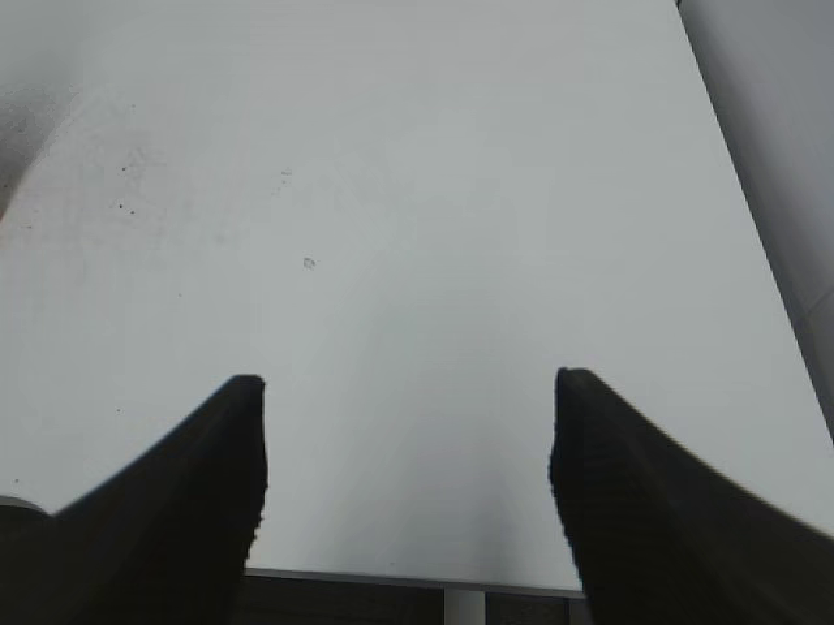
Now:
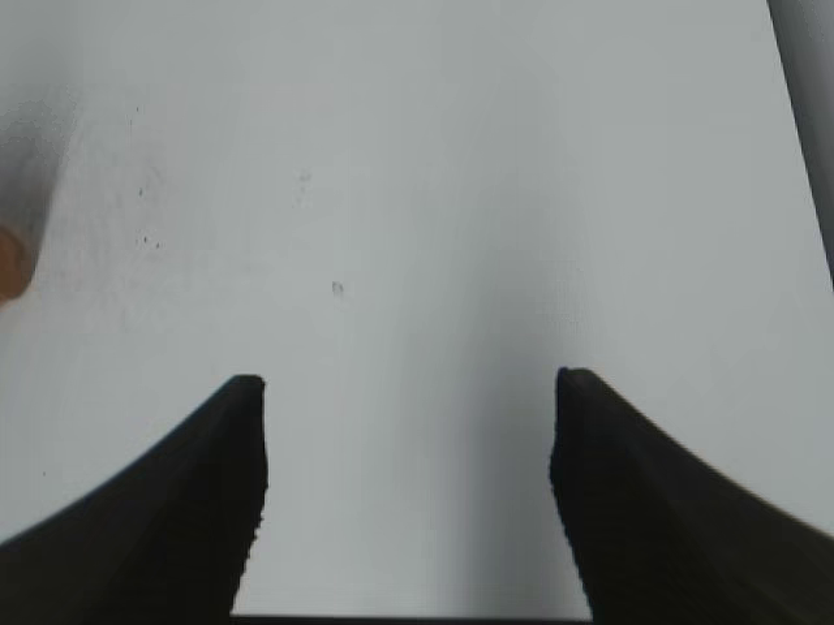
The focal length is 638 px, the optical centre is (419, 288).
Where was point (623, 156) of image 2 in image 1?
[585, 182]
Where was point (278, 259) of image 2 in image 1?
[252, 234]
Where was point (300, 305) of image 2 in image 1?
[269, 274]
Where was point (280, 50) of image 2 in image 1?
[276, 75]
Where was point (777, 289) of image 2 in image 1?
[731, 298]
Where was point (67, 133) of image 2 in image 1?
[59, 116]
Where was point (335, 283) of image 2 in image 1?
[307, 258]
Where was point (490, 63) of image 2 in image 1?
[466, 103]
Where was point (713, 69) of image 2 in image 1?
[661, 126]
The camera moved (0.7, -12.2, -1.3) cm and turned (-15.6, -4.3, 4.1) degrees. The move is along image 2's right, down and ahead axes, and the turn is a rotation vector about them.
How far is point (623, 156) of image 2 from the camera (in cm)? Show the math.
Same point in image 1: (585, 182)
Lens distortion: small
Without the rotation = (585, 182) rotated by (15.6, 4.3, -4.1) degrees = (640, -30)
Disparity in y = -30 − 156 = -186 px
Pixels from centre = -30 − 288 = -318 px
Depth = (focal length × move down − pixels from centre × move ahead) / disparity = (638 × (-12.2) − (-318) × (-1.3)) / (-186) = (-7783.6 − 413.4) / (-186) = -8197 / (-186) = 44.1 cm
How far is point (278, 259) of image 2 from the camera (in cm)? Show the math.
Same point in image 1: (252, 234)
Lens distortion: small
Without the rotation = (252, 234) rotated by (15.6, 4.3, -4.1) degrees = (284, 64)
Disparity in y = 64 − 259 = -195 px
Pixels from centre = 64 − 288 = -224 px
Depth = (focal length × move down − pixels from centre × move ahead) / disparity = (638 × (-12.2) − (-224) × (-1.3)) / (-195) = (-7783.6 − 291.2) / (-195) = -8074.8 / (-195) = 41.4 cm
